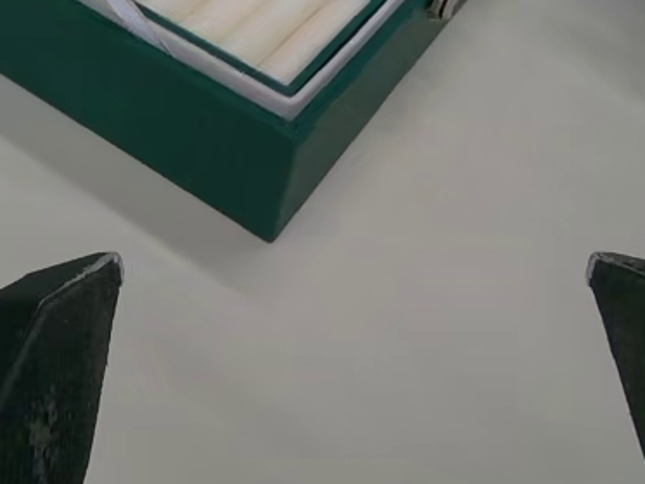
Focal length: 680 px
Tell me the distance from the camera to point <389, 187>.
1. 26 cm 2. 49 cm
Answer: 1.
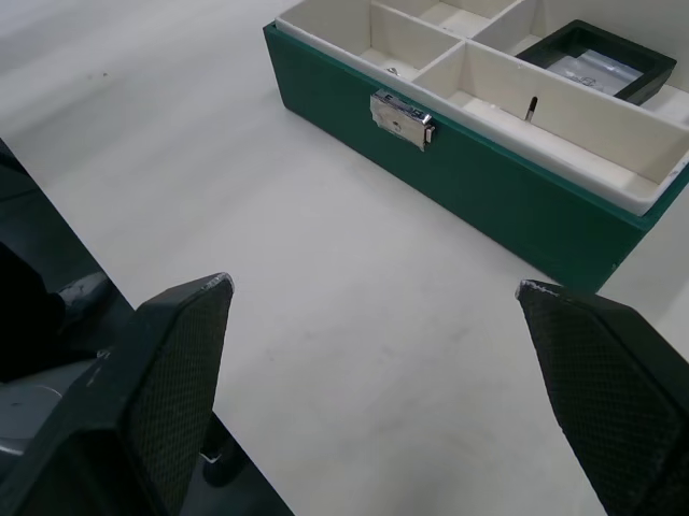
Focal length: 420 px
Tell me the distance from the camera to point <345, 306>.
1. 31 cm 2. 20 cm
Answer: 2.
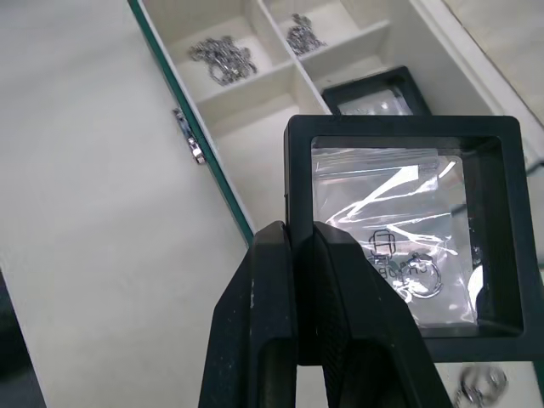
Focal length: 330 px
Tell me the distance from the camera to point <70, 357>.
1. 30 cm 2. 20 cm
Answer: 2.
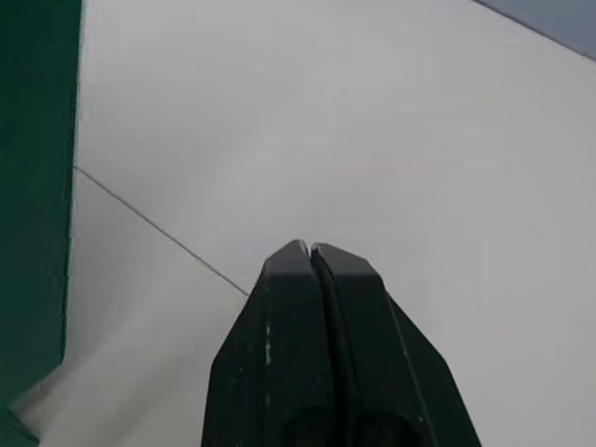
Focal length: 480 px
Tell me the distance from the camera to point <410, 342>.
1. 7 cm 2. 3 cm 3. 5 cm 4. 2 cm
Answer: 1.
